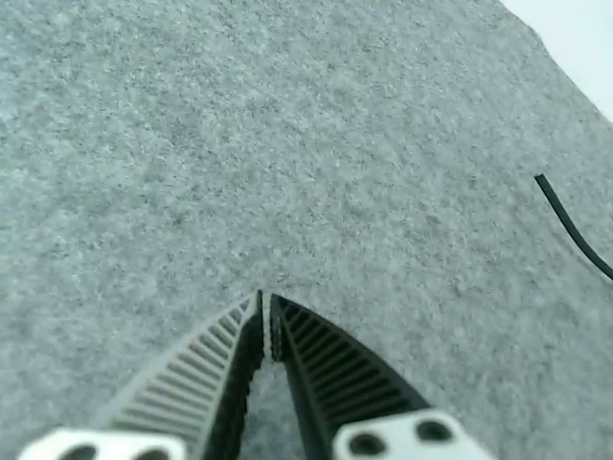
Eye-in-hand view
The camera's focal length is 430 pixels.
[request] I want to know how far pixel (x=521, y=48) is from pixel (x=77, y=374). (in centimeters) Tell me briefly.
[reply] Roughly 24.7 centimetres.
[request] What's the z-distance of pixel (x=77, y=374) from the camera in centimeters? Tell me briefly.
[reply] 13.4 centimetres or so.
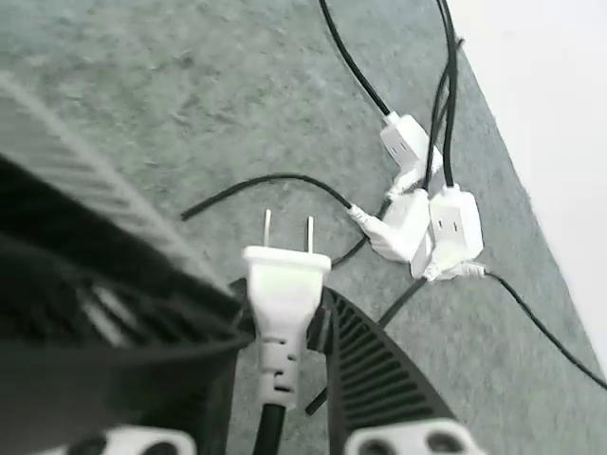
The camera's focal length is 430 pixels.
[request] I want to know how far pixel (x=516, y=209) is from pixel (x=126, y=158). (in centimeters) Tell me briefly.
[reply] Roughly 37.1 centimetres.
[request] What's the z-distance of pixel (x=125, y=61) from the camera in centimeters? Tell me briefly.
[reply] 26.4 centimetres or so.
